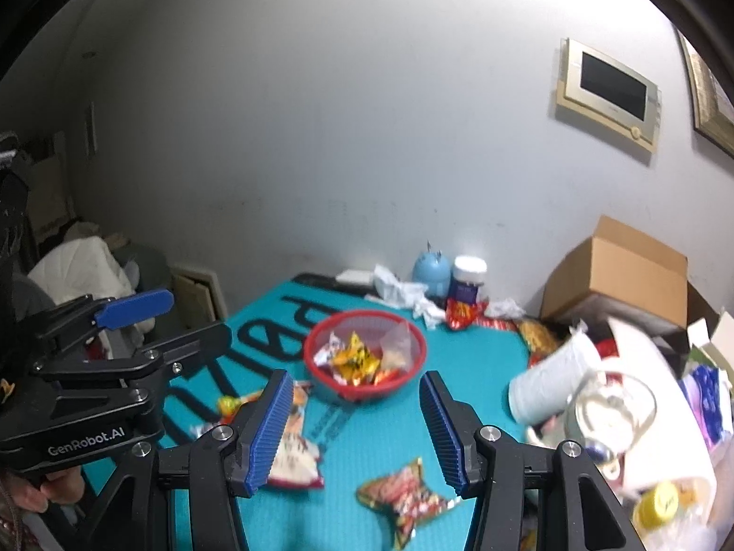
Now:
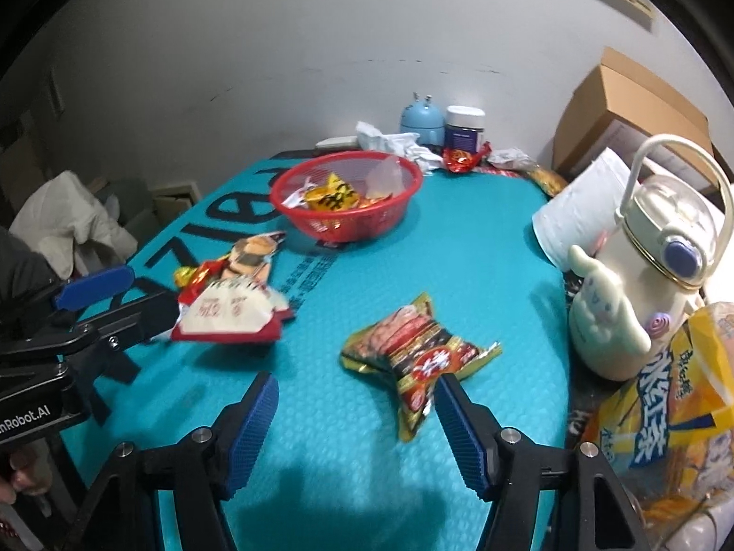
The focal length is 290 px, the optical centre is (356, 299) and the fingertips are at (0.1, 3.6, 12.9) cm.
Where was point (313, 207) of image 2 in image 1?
[338, 367]
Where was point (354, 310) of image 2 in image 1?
[367, 462]
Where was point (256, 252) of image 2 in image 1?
[293, 403]
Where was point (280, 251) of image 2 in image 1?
[310, 399]
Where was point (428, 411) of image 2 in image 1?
[413, 535]
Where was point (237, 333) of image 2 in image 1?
[284, 480]
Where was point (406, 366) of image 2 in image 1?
[402, 510]
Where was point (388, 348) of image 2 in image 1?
[391, 499]
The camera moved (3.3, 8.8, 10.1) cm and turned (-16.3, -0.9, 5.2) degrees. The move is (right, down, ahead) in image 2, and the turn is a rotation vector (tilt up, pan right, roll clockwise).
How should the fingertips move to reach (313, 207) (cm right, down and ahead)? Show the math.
Match in image 1: (338, 367)
Lens distortion: too large to triangulate
Depth by eye ≈ 32.1 cm
Right of the camera ≈ -5.0 cm
Down from the camera ≈ -10.7 cm
Offset = (right, down, depth) - fingertips = (-5.0, -10.7, 32.1) - (0.1, 3.6, 12.9) = (-5.1, -14.3, 19.2) cm
Between the fingers? no
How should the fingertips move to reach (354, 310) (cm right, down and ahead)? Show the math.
Match in image 1: (367, 462)
Lens distortion: too large to triangulate
Depth by eye ≈ 25.6 cm
Right of the camera = (x - centre x) · depth / focal length = (354 - 356) · 25.6 / 290 = -0.2 cm
Down from the camera = (y - centre y) · depth / focal length = (310 - 299) · 25.6 / 290 = 1.0 cm
Offset = (right, down, depth) - fingertips = (-0.2, 1.0, 25.6) - (0.1, 3.6, 12.9) = (-0.3, -2.6, 12.7) cm
Between the fingers? no
